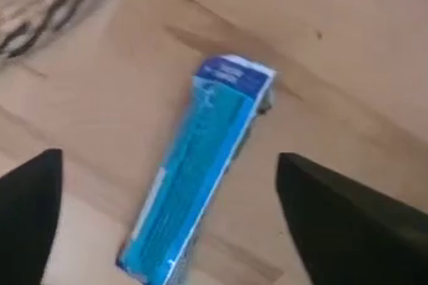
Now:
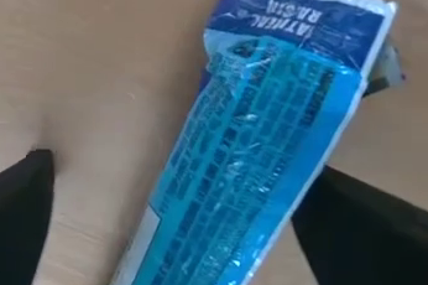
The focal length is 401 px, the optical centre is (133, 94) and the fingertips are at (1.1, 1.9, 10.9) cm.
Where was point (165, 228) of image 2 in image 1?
[168, 176]
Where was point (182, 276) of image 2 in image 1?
[175, 202]
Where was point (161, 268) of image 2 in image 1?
[165, 199]
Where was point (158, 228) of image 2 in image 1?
[165, 177]
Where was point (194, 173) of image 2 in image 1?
[183, 145]
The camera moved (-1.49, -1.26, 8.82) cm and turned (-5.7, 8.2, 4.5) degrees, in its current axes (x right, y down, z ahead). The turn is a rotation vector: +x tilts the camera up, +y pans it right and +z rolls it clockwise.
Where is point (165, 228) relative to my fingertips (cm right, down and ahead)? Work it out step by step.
Match in image 1: (168, 176)
Lens distortion: small
Without the rotation = (168, 176) rotated by (5.7, -8.2, -4.5) degrees = (115, 134)
Shift in y = 134 - 228 = -94 px
Pixels from centre = 134 - 94 = 40 px
Depth = (focal length * move down - pixels from centre * move ahead) / shift = (401 * (-1.26) - 40 * 8.82) / (-94) = (-505.26 - 352.8) / (-94) = -858.06 / (-94) = 9.1 cm
Right of the camera = (x - centre x) * depth / focal length = (165 - 133) * 9.1 / 401 = 0.7 cm
Down from the camera = (y - centre y) * depth / focal length = (228 - 94) * 9.1 / 401 = 3.0 cm
From the fingertips = (right, down, depth) - fingertips = (0.7, 3.0, 9.1) - (1.1, 1.9, 10.9) = (-0.4, 1.1, -1.8) cm
Would the fingertips close on that exact spot? yes
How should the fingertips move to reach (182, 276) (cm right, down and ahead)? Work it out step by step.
Match in image 1: (175, 202)
Lens distortion: small
Without the rotation = (175, 202) rotated by (5.7, -8.2, -4.5) degrees = (124, 158)
Shift in y = 158 - 276 = -118 px
Pixels from centre = 158 - 94 = 64 px
Depth = (focal length * move down - pixels from centre * move ahead) / shift = (401 * (-1.26) - 64 * 8.82) / (-118) = (-505.26 - 564.48) / (-118) = -1069.74 / (-118) = 9.1 cm
Right of the camera = (x - centre x) * depth / focal length = (182 - 133) * 9.1 / 401 = 1.1 cm
Down from the camera = (y - centre y) * depth / focal length = (276 - 94) * 9.1 / 401 = 4.1 cm
From the fingertips = (right, down, depth) - fingertips = (1.1, 4.1, 9.1) - (1.1, 1.9, 10.9) = (0.0, 2.2, -1.8) cm
Would the fingertips close on that exact spot? maybe
